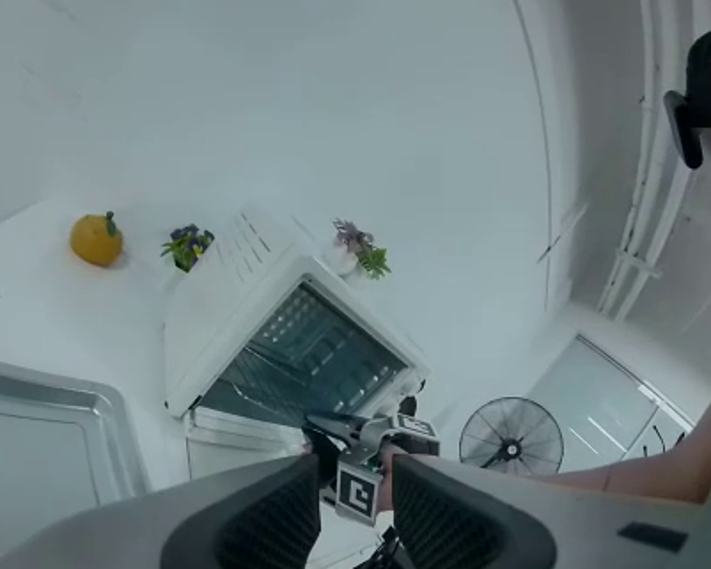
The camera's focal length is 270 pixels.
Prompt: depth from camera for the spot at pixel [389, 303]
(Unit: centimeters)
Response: 99.9 centimeters

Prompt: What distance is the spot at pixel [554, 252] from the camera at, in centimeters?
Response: 163.2 centimeters

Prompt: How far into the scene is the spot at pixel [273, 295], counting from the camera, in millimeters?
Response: 264 millimeters

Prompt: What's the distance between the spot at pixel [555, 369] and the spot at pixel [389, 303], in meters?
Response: 2.316 meters

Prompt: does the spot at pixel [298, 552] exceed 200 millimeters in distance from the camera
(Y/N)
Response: N

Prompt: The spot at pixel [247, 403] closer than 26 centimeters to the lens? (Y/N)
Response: N

